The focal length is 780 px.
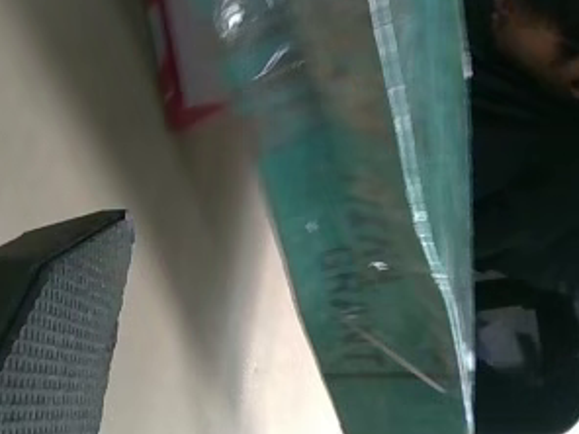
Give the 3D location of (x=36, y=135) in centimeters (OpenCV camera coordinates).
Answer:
(-4.3, -1.4, 13.4)

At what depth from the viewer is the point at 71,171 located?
143mm

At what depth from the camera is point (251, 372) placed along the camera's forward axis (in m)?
0.237

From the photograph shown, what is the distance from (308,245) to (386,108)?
3.5 cm

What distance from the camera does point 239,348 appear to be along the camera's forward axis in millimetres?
227

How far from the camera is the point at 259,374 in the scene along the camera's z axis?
24.6cm

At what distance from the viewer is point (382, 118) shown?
11.8 centimetres

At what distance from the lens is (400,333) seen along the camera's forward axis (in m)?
0.156

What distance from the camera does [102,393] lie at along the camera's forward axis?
94mm

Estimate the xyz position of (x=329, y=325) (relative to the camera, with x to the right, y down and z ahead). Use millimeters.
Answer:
(8, 22, 157)

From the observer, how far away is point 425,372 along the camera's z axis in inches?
6.44

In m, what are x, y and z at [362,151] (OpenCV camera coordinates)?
(0.012, -0.011, 0.123)

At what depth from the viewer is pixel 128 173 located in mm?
163

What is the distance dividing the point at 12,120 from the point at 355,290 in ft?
0.225
